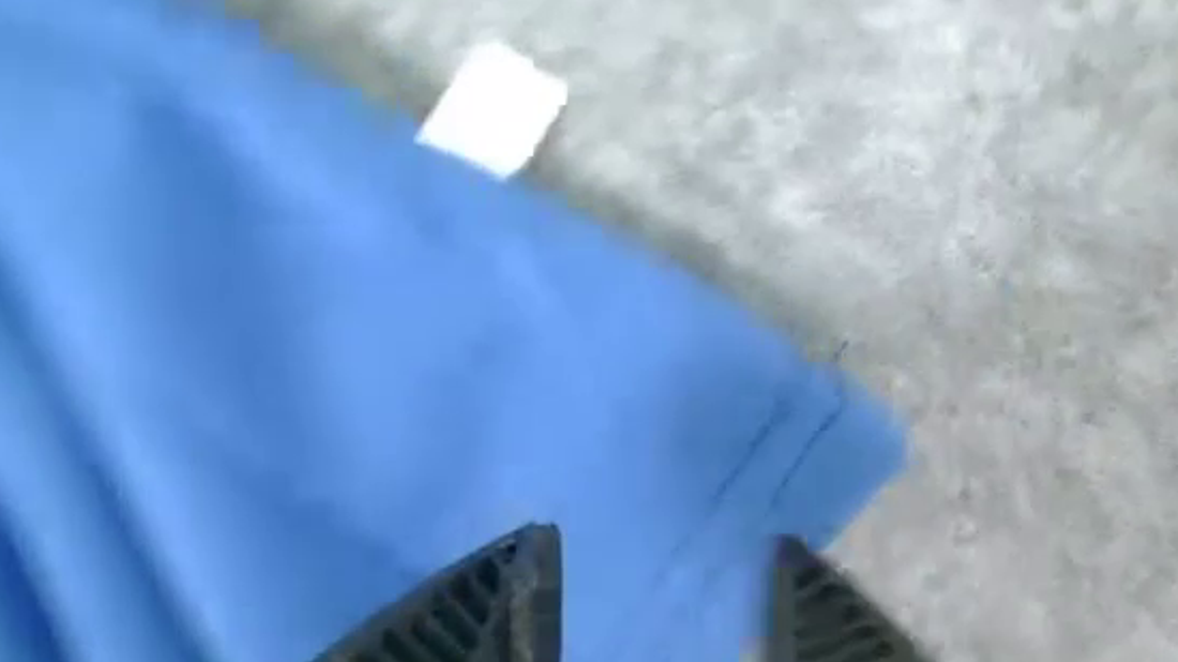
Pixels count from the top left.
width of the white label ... 1.6 cm
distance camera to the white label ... 14.1 cm
